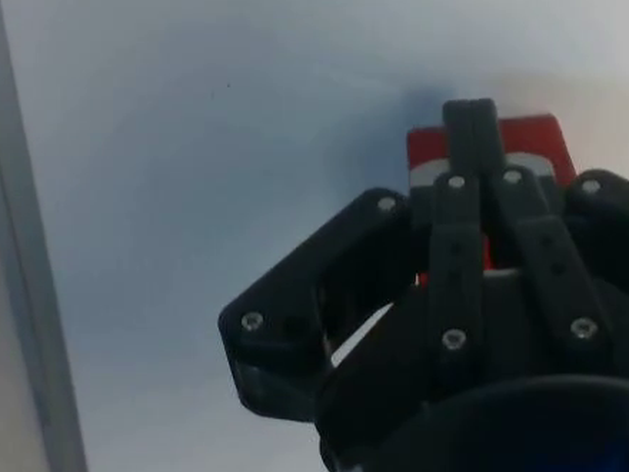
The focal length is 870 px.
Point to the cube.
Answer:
(536, 148)

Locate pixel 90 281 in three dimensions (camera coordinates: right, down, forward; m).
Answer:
(-0.084, 0.017, 0.333)

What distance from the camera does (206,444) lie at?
15.60 inches

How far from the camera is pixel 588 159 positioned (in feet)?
0.94

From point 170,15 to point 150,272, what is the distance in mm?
105

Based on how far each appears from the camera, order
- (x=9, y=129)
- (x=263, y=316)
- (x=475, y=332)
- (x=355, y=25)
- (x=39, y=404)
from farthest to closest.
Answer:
(x=39, y=404), (x=9, y=129), (x=355, y=25), (x=263, y=316), (x=475, y=332)

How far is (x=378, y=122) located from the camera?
0.28 metres

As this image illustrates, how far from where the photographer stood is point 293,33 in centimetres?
26.1

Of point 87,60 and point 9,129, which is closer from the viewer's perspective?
point 87,60

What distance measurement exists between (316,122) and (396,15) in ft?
0.14

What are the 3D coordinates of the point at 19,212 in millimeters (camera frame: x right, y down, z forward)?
(-104, -8, 315)

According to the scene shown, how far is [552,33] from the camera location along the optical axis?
257 millimetres

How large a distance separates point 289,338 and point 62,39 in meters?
0.15

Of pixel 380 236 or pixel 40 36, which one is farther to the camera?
pixel 40 36

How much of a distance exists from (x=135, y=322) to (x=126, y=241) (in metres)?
0.04

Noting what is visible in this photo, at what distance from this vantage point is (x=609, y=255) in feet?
0.60

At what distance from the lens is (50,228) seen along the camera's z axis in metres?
0.32

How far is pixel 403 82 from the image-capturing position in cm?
27.0
